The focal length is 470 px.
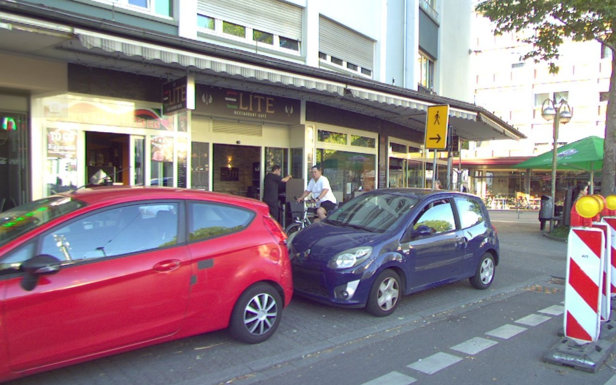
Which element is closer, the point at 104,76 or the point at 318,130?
the point at 104,76

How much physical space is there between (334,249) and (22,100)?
6.17m

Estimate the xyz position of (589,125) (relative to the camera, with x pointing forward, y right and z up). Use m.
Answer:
(31.57, 19.36, 4.45)

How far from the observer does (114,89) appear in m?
9.23

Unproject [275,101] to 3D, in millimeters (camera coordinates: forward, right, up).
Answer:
(11564, -799, 2132)

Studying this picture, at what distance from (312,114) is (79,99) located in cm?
555

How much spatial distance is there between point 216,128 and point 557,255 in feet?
27.1

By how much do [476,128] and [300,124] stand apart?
9703 mm

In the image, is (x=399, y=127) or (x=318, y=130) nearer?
(x=318, y=130)

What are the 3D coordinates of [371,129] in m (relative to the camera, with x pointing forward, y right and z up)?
(14.51, 1.99, 1.88)

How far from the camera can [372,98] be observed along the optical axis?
10.6m

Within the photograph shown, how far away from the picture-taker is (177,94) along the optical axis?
29.5ft

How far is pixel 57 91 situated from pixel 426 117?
7.17 m

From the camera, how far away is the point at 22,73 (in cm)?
820

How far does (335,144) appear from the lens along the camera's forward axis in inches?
515

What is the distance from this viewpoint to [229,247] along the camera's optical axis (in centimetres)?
433

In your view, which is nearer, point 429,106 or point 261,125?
point 429,106

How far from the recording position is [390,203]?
6.42 m

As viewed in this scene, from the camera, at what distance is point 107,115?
9176 mm

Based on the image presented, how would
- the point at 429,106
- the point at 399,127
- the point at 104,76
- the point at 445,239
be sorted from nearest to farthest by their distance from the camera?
the point at 445,239, the point at 104,76, the point at 429,106, the point at 399,127

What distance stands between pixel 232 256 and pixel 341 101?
29.4ft

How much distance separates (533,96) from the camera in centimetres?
3343

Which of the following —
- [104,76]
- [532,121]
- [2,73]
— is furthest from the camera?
[532,121]
